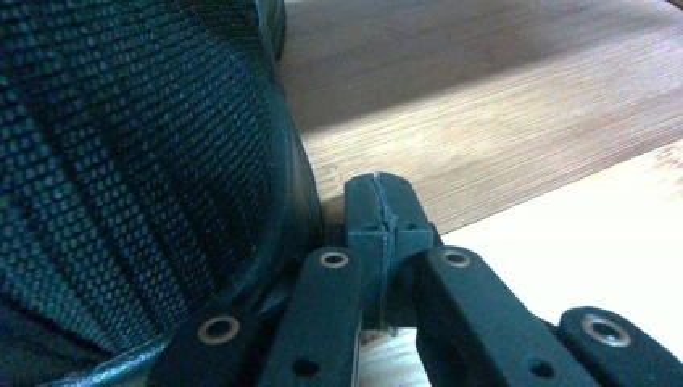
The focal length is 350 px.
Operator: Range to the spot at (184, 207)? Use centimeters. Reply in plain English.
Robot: It's about 5.5 cm away.
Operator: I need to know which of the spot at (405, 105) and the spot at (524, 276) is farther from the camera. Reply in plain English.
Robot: The more distant is the spot at (405, 105).
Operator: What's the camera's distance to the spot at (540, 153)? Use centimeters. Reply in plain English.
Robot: Its depth is about 13.2 cm.
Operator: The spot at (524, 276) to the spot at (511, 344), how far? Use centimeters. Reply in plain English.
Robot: Straight line: 7.1 cm.
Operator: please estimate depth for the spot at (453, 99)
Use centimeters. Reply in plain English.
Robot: Roughly 14.9 cm from the viewpoint.
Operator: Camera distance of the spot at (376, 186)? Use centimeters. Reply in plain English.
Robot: Roughly 8.9 cm from the viewpoint.
